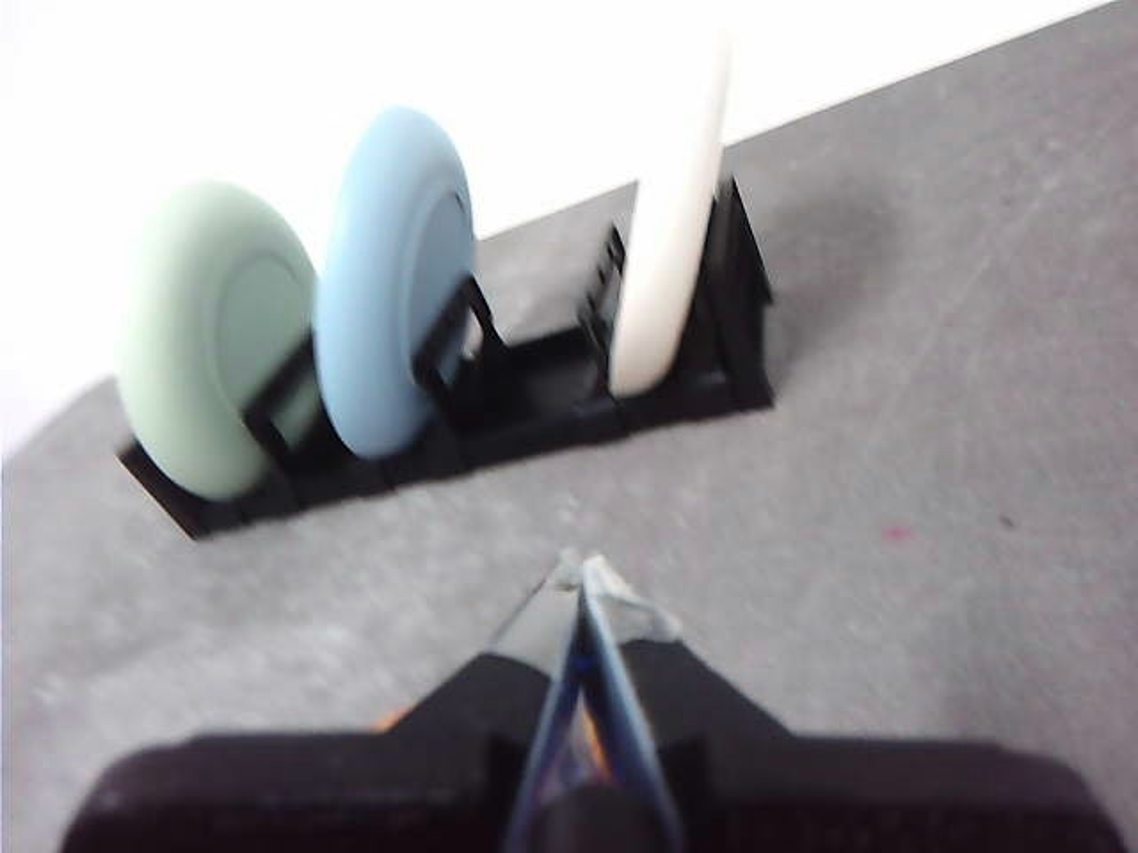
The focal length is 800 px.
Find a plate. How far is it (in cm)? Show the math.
Pixel: (400, 247)
Edge pixels: (352, 452), (432, 122)
Size in pixels = √((432 - 352)² + (452 - 122)²) = 340 px
Physical size ≈ 17.5 cm
Distance = focal length · physical size / size in pixels = 800 · 17.5 / 340 = 41.2 cm
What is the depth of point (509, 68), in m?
0.73
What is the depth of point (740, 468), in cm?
37.2
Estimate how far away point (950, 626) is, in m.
0.26
